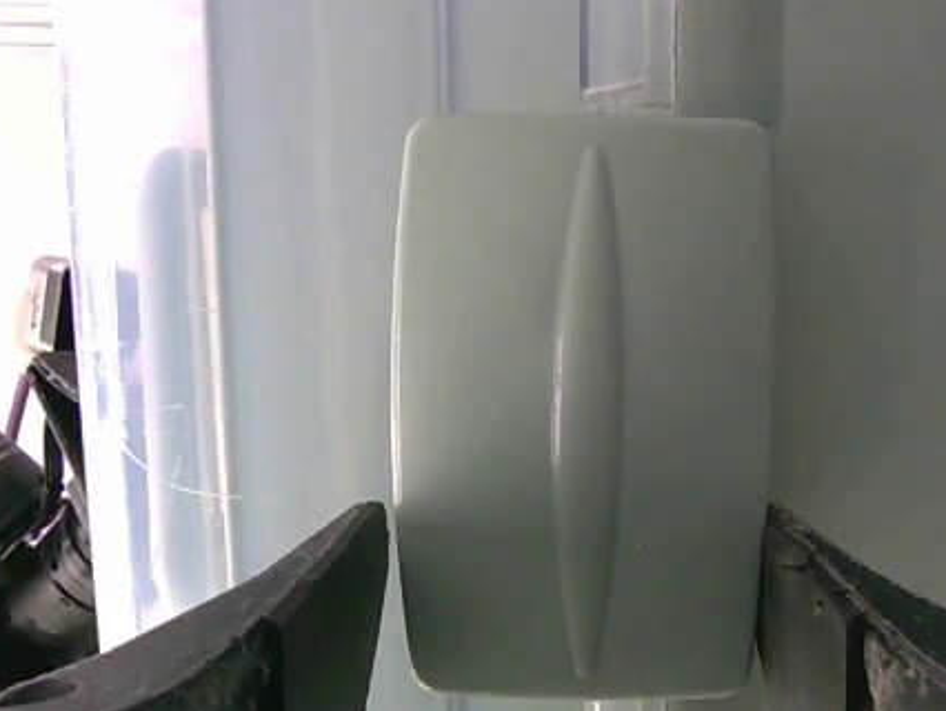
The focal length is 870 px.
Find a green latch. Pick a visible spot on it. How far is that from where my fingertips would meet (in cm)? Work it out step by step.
Where the fingertips would meet: at (563, 526), depth ≈ 14.9 cm
Green latch: at (580, 401), depth ≈ 12.8 cm
Ahead = object depth - fingertip depth = 12.8 - 14.9 = -2.1 cm
Right of the fingertips ≈ 0.3 cm
Down from the fingertips ≈ -2.1 cm
Total distance = √(ahead² + right² + down²) = √((-2.1)² + 0.3² + (-2.1)²) = 3.0 cm
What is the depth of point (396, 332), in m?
0.13
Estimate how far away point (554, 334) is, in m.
0.13
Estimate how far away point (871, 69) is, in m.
0.15
